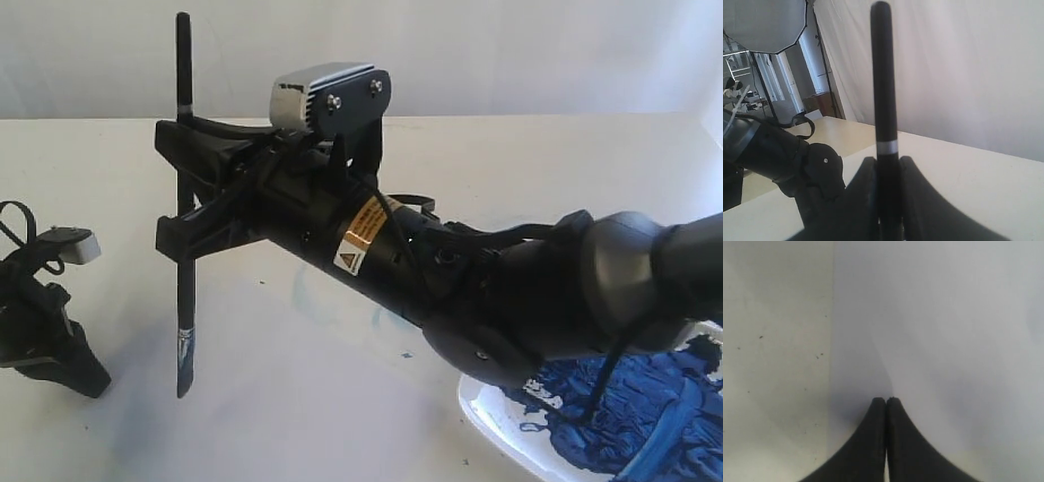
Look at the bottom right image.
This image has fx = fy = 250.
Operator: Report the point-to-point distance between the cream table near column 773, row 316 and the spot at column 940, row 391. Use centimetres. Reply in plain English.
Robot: The vector from the cream table near column 773, row 316 to the spot at column 940, row 391 has a length of 9.6 centimeters.
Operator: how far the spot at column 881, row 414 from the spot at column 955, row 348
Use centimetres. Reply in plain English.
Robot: Taking depth into account, the spot at column 881, row 414 and the spot at column 955, row 348 are 6.8 centimeters apart.
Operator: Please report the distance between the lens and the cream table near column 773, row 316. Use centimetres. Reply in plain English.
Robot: Along the camera's viewing axis, the cream table near column 773, row 316 is 10.4 centimeters out.
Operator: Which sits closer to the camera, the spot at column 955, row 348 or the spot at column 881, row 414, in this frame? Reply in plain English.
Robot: The spot at column 955, row 348 and the spot at column 881, row 414 differ in depth, and the closer of them is the spot at column 881, row 414.
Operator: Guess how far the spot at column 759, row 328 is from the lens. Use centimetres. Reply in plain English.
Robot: Along the camera's viewing axis, the spot at column 759, row 328 is 10.2 centimeters out.
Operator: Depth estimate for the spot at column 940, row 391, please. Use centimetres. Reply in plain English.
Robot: The distance from the camera to the spot at column 940, row 391 is 14.3 centimeters.
